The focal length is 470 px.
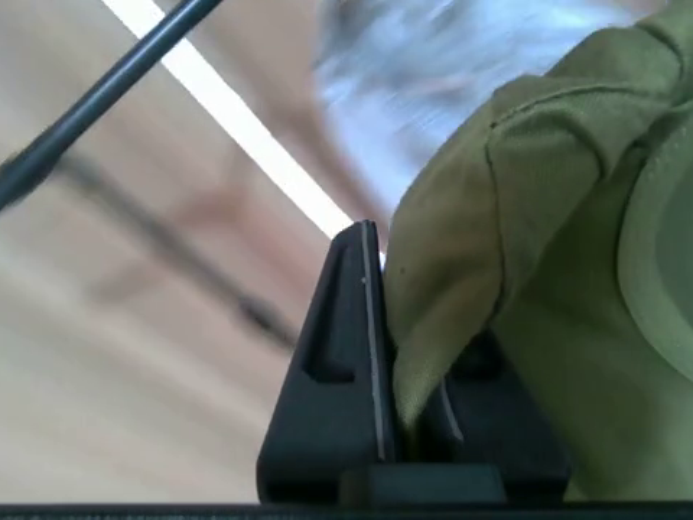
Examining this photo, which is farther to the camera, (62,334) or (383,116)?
(62,334)

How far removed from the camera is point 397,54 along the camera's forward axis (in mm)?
495

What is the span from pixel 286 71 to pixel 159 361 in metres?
0.579

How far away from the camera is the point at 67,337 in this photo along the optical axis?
79.1 centimetres

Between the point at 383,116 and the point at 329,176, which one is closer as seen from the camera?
the point at 383,116

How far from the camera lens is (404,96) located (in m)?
0.520

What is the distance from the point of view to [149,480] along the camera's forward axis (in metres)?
1.019

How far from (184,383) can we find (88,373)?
175 mm

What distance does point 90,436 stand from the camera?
904mm

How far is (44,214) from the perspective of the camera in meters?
0.679

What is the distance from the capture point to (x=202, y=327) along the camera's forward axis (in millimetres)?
889

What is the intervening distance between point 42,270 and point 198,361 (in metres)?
0.327

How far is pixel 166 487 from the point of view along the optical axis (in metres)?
1.049

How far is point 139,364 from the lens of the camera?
874mm

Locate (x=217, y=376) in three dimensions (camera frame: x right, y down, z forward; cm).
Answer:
(-26.7, 24.0, 95.8)

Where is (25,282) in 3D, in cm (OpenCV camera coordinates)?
(-50.0, 3.5, 71.8)

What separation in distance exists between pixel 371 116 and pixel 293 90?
0.200 meters

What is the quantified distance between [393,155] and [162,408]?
69.4cm

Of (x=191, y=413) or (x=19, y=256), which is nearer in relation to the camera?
(x=19, y=256)

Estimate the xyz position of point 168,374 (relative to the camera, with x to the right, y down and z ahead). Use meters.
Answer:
(-0.350, 0.225, 0.910)

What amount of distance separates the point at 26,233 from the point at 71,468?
0.521 metres
